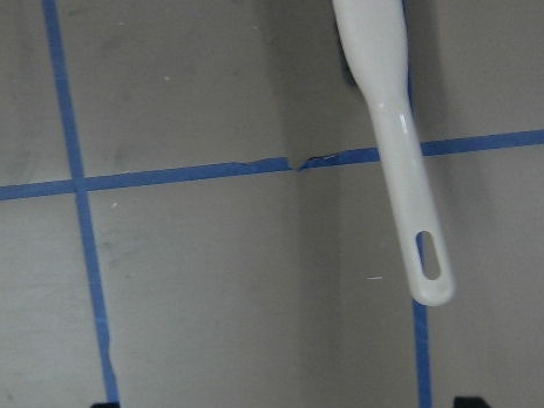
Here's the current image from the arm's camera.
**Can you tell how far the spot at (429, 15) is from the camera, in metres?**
0.390 metres.

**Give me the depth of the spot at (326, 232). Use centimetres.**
41.1 centimetres.

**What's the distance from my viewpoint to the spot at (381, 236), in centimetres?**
41.1 centimetres.

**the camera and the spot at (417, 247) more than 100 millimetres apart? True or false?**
True.

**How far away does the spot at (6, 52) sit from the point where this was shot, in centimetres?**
40.1 centimetres.

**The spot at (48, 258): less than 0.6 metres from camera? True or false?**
True.

